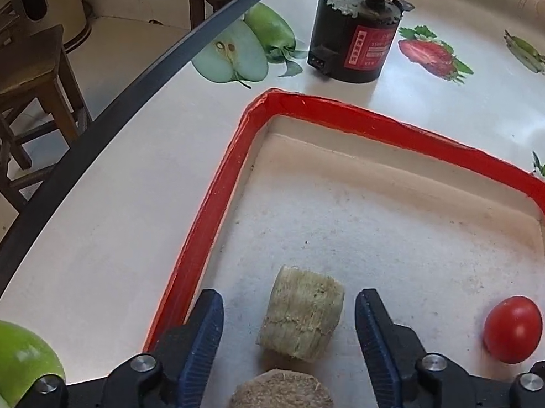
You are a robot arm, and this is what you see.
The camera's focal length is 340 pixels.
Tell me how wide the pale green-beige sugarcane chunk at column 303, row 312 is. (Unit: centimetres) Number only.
2.7
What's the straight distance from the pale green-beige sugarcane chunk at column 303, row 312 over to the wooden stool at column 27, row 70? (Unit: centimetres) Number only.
90.5
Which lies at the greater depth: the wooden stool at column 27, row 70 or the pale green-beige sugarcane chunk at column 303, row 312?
wooden stool
